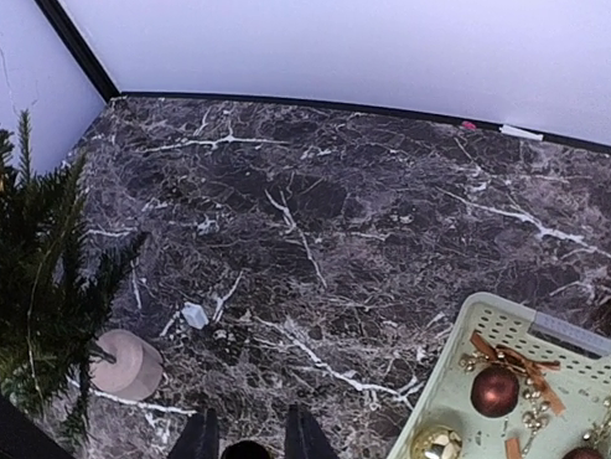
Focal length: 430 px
Are my fingertips within 0.7 metres of the brown ribbon bow seen at x=502, y=355? Yes or no?
=> Yes.
State the distance between the gripper fingertips and the pale green basket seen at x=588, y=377. A rough figure will do.
=> Measured at the fingertips, my distance to the pale green basket is 0.39 metres.
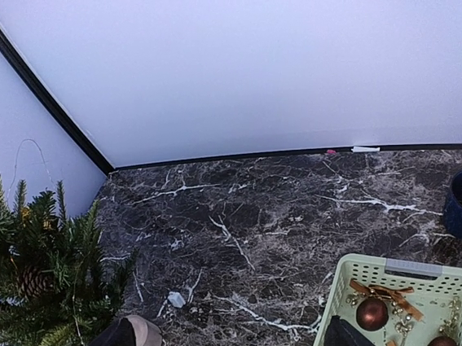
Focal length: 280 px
Are my fingertips within 0.7 metres of the brown ribbon bow seen at x=391, y=295? Yes or no?
=> Yes.
State the distance between the gripper fingertips and the pale green basket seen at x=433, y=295. A rough figure will do.
=> Measured at the fingertips, my distance to the pale green basket is 0.39 metres.
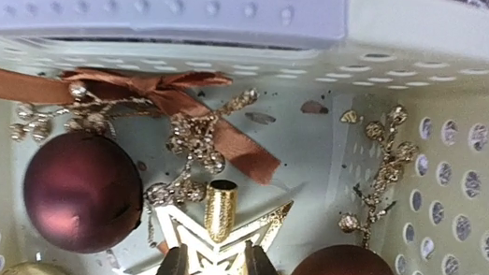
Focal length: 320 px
Are my fingertips within 0.034 metres of the gold star seen at x=216, y=264? Yes or no?
=> No.
State the distance between the gripper fingertips and the gold sprig seen at x=403, y=154. A rough figure will do.
=> Measured at the fingertips, my distance to the gold sprig seen at x=403, y=154 is 0.09 metres.
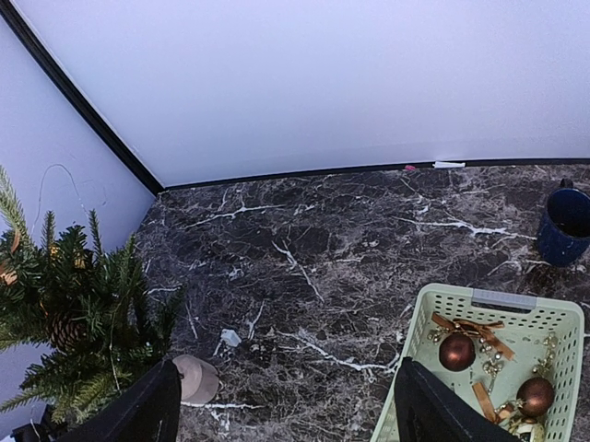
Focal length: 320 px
Are my fingertips within 0.9 metres of the pale green basket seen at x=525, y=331? Yes or no?
=> Yes.
